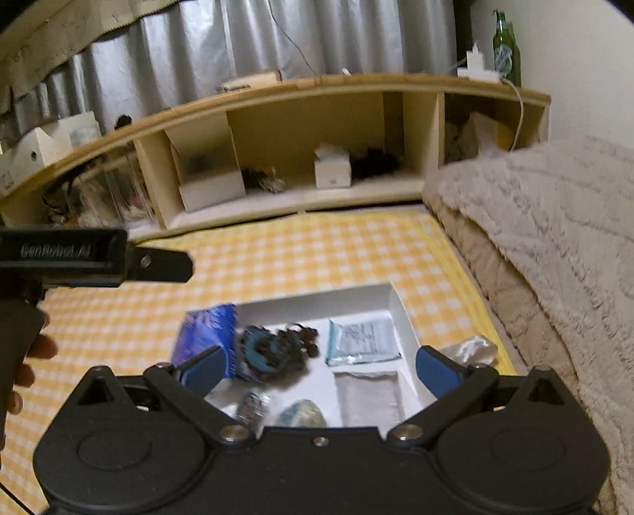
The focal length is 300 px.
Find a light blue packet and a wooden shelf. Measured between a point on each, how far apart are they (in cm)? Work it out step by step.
Light blue packet: at (362, 336), depth ≈ 39.8 cm
Wooden shelf: at (291, 142), depth ≈ 81.0 cm
Offset in the image plane ≈ 50.3 cm
Depth offset = 81.0 − 39.8 = 41.2 cm
Straight-line distance = √(offset in the image plane² + depth offset²) = √(50.3² + 41.2²) = 65.0 cm
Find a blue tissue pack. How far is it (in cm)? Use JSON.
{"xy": [207, 330], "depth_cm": 36.3}
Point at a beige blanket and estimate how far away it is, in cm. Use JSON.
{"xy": [554, 245], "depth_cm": 29.6}
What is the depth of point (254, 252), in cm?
59.1
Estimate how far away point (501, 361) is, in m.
0.347
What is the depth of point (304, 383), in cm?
36.2
